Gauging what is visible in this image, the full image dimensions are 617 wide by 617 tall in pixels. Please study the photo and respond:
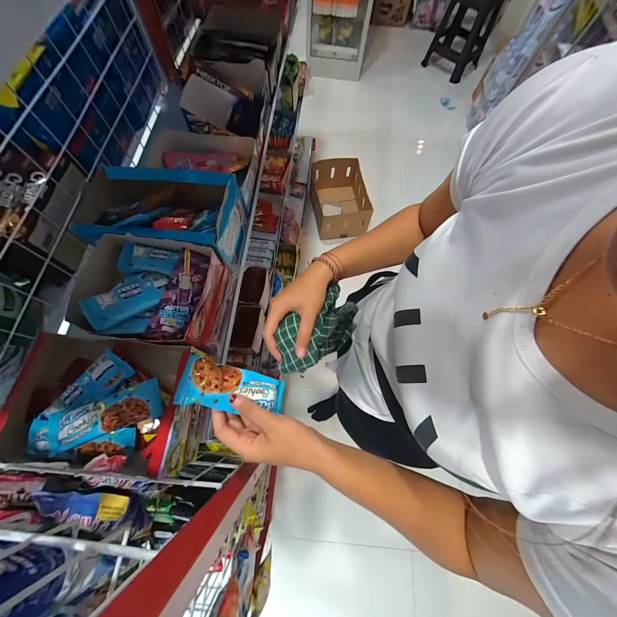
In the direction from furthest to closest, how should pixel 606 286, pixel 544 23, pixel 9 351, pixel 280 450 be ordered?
1. pixel 544 23
2. pixel 9 351
3. pixel 280 450
4. pixel 606 286

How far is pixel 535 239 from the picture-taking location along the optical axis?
7.08 inches

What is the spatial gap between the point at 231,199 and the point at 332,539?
1.363 metres

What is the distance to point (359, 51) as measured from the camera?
1.787 metres

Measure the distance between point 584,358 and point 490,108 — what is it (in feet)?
7.292

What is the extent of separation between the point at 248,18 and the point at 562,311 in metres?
0.950

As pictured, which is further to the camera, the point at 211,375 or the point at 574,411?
the point at 211,375

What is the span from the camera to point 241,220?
499 mm

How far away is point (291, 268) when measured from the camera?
1.329 metres

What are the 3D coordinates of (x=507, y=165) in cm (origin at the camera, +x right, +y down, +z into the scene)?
(15.3, -11.0, 20.1)

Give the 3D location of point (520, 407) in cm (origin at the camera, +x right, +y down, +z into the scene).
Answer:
(14.2, 6.6, 17.4)

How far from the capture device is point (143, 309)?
37.3 cm

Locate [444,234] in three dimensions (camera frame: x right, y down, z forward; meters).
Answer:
(0.136, -0.074, 0.260)

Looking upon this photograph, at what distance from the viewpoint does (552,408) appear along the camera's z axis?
0.163 m

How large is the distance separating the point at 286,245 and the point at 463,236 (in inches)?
44.43

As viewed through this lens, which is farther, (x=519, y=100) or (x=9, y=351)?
(x=9, y=351)

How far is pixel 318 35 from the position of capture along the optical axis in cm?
176.2

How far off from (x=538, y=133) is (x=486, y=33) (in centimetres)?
267.3

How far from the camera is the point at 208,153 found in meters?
0.557

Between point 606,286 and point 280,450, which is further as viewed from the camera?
point 280,450

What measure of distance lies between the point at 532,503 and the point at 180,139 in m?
0.715

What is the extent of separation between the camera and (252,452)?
0.899 ft

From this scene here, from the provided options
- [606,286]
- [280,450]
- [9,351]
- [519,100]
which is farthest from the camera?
[9,351]
